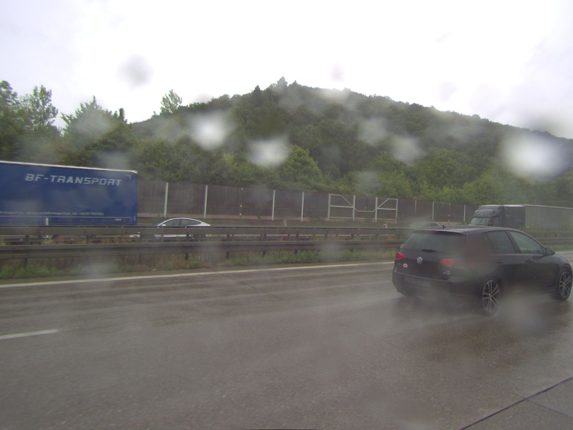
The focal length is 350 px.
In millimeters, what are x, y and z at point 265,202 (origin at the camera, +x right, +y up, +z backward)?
(-2358, 1332, -40215)

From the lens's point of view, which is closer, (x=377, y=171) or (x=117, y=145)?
(x=117, y=145)

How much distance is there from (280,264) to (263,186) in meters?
30.0

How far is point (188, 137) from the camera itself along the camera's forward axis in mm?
36982

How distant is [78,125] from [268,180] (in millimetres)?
19290

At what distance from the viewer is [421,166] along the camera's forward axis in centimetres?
6740

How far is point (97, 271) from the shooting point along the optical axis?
8.77m

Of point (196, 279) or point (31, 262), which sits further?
point (196, 279)

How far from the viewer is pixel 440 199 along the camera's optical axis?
56194 millimetres

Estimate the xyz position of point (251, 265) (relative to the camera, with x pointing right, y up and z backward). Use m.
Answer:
(-1.10, -1.52, -11.03)

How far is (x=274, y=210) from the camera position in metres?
40.8

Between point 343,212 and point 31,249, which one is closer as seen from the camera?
point 31,249

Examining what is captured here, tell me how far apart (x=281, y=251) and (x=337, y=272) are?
756 cm

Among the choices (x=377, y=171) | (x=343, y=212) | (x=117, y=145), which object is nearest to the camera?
(x=117, y=145)

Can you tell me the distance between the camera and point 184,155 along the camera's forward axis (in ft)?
117

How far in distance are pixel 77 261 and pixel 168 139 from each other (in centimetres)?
2798

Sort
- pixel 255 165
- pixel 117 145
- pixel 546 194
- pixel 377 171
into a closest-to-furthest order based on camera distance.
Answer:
1. pixel 117 145
2. pixel 255 165
3. pixel 377 171
4. pixel 546 194

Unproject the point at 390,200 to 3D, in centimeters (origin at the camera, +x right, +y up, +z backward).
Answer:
(1472, 201, -5023)

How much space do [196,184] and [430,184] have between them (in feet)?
124

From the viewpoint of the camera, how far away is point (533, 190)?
75.9 m

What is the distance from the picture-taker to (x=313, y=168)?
47.2 meters

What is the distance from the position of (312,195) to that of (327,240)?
1201 inches

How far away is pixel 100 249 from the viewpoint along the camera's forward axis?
9.24m
